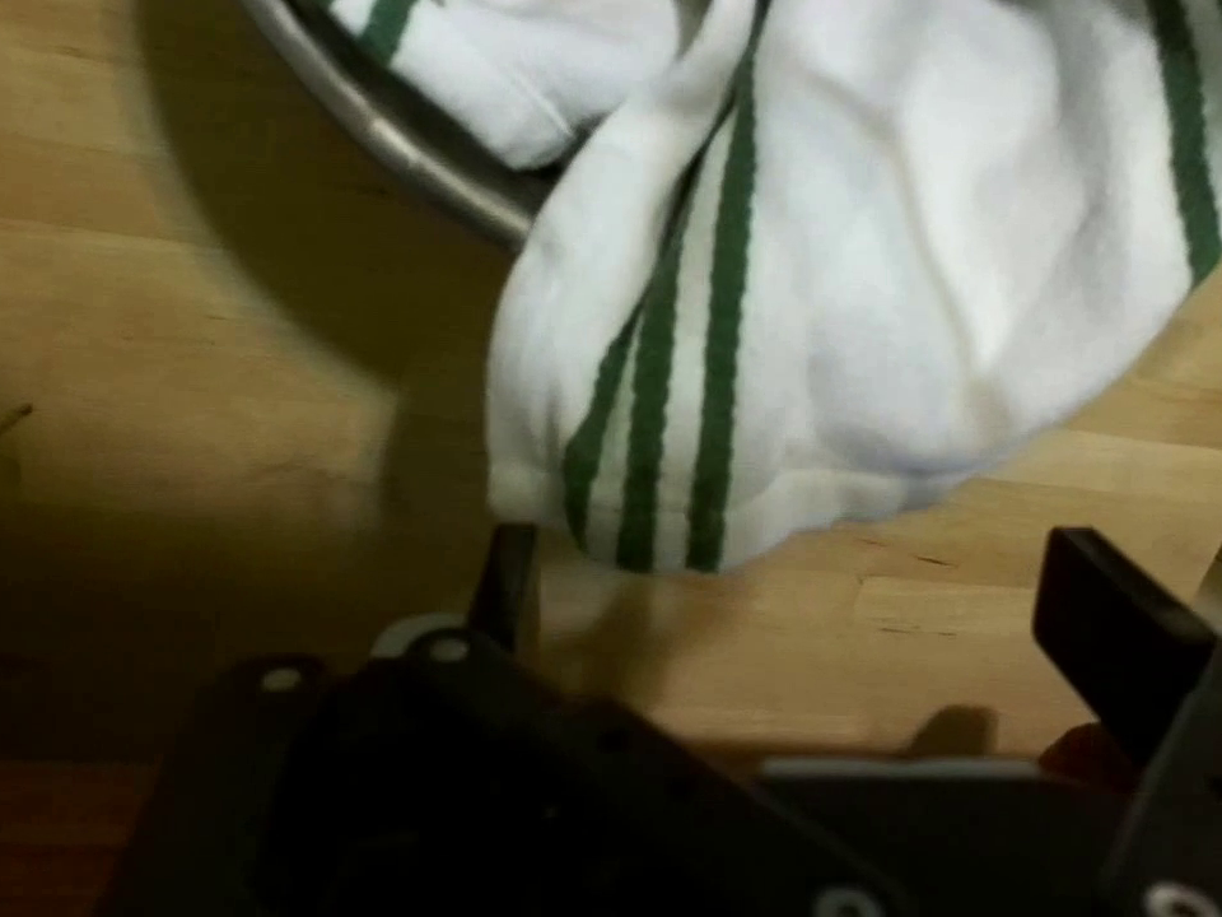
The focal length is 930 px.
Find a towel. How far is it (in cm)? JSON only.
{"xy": [892, 214], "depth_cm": 16.7}
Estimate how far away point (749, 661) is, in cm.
39.4
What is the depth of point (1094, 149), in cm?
17.5
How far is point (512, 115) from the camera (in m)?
0.166
